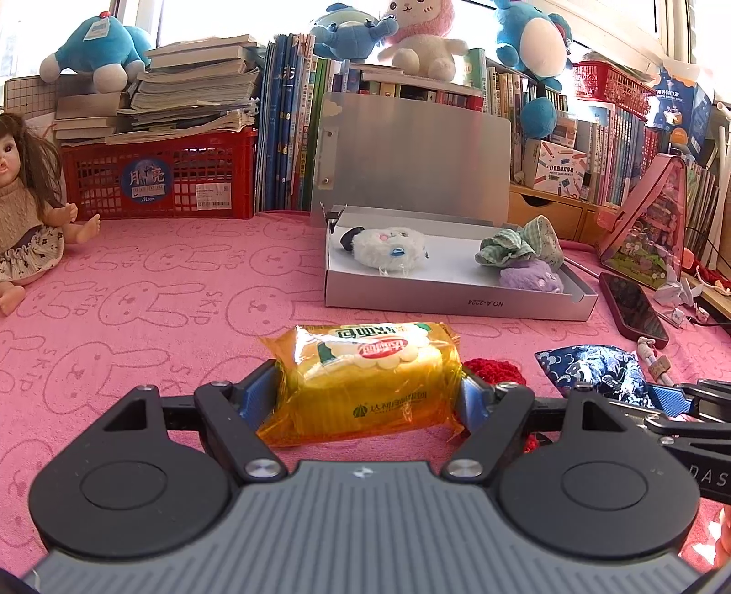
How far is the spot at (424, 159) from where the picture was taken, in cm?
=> It's roughly 51.3cm from the lens.
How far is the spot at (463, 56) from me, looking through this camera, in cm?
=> 51.1cm or so.
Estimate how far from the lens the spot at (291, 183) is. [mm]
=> I'd say 516mm.
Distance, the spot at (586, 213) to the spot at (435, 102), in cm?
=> Just about 37.4cm.
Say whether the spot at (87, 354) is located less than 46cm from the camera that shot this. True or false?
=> true
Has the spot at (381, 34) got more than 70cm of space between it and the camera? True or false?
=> false
